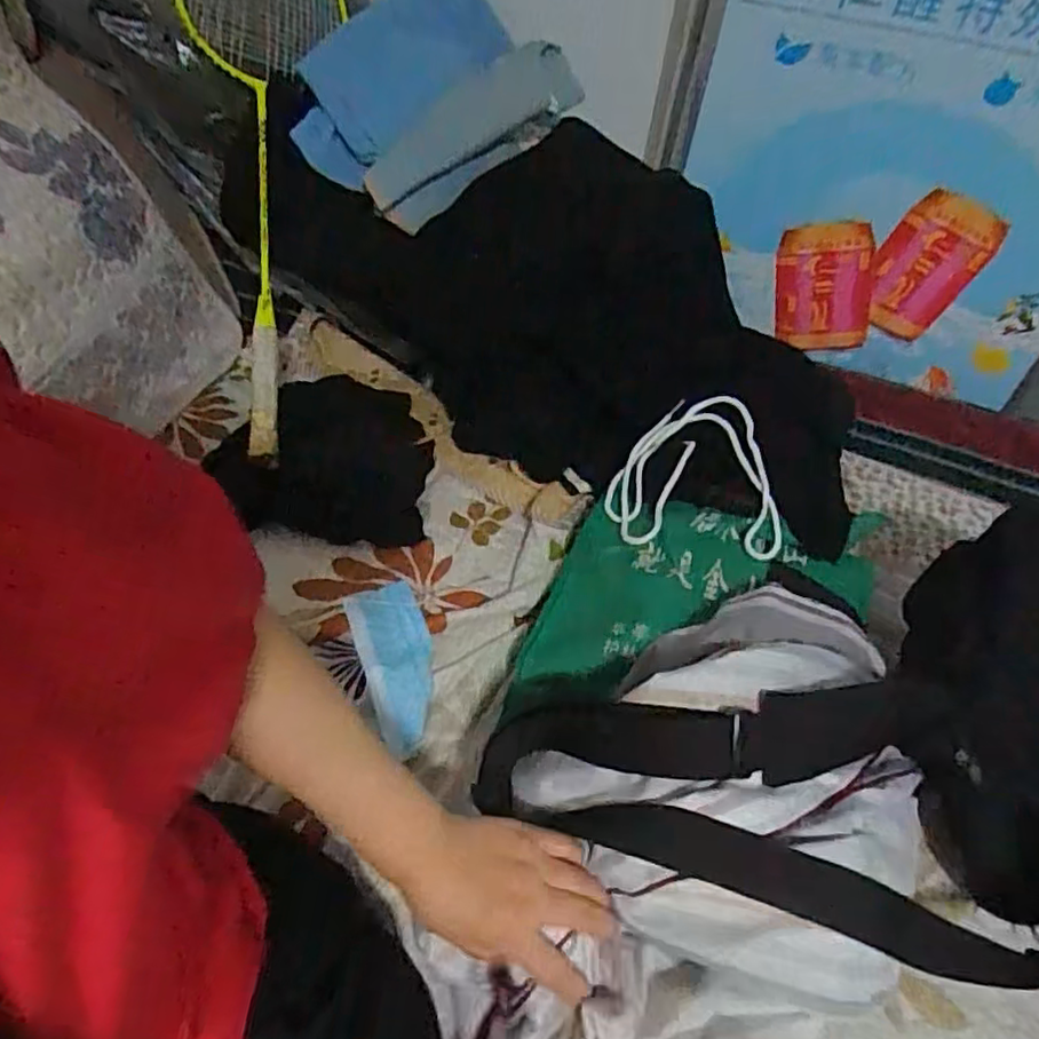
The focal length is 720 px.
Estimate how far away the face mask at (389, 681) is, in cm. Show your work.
Opposite edges: (369, 590), (412, 756)
Actual span ≈ 15.7 cm
Span in the image = √((412 − 369)² + (756 − 590)²) = 171 px
Distance from the camera = focal length × actual span ÷ span in the image = 720 × 15.7 ÷ 171 = 66.1 cm
